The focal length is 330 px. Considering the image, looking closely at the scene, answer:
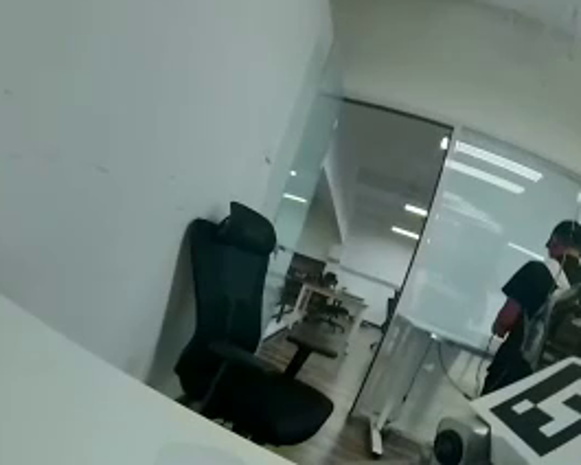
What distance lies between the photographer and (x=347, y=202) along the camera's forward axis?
2689 millimetres

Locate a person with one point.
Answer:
(553,303)

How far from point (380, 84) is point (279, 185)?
1.23 metres

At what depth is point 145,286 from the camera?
38.74 inches

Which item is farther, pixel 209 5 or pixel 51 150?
pixel 209 5

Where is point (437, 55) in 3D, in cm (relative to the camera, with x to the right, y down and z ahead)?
(110.9, -134.9, 242.2)

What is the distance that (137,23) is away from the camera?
0.69 meters

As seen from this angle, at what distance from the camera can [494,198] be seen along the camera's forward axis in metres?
2.35

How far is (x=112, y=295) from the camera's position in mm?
836

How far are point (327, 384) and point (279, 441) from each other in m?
1.75

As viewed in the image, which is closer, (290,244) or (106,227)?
(106,227)

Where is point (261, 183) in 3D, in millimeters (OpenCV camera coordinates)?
(-142, -255, 1725)

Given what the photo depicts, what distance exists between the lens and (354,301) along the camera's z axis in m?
2.49

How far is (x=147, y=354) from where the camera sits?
3.528 feet

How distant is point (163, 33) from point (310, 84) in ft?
4.43

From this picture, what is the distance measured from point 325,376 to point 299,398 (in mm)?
1535

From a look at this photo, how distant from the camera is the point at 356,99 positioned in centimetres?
252.9

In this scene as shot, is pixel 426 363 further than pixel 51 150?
Yes
